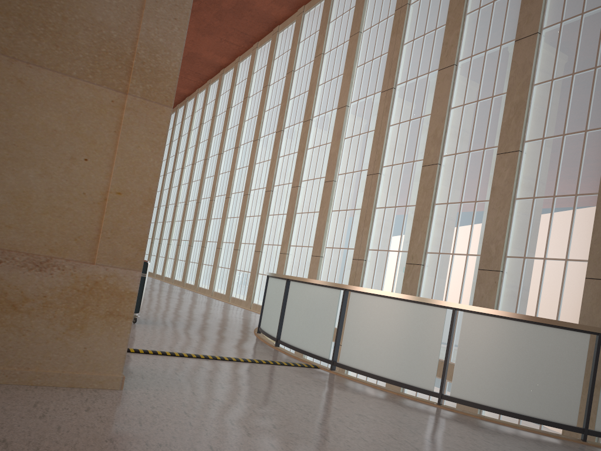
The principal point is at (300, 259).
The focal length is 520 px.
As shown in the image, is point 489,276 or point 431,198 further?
point 431,198

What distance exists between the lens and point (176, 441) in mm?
4859

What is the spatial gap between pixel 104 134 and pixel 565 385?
753cm

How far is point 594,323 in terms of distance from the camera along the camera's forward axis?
478 inches

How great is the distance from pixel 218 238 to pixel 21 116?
30.1 m

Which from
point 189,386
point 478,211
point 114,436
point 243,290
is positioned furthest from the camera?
point 243,290

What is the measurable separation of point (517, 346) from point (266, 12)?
2875 centimetres

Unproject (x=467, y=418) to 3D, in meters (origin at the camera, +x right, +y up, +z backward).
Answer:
(2.63, -2.51, -8.17)

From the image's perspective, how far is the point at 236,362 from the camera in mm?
9570

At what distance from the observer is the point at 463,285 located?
52.5 ft

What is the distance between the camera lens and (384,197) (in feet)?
66.6

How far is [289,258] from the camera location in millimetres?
26353

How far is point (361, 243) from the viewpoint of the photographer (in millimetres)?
20849

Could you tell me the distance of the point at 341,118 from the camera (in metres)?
23.9

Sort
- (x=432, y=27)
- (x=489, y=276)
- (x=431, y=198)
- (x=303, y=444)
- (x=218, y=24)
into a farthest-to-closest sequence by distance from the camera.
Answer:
1. (x=218, y=24)
2. (x=432, y=27)
3. (x=431, y=198)
4. (x=489, y=276)
5. (x=303, y=444)

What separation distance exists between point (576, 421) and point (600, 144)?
7.98 metres

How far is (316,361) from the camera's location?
22.5m

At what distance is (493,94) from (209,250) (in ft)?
81.3

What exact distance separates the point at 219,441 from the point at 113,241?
271cm

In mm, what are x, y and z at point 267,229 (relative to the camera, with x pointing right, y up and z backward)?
(-1831, 1699, -29190)

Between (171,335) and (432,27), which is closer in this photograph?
(171,335)

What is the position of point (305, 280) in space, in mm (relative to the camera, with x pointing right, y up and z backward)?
(112, -468, -11678)

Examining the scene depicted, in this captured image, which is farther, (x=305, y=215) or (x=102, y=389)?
(x=305, y=215)
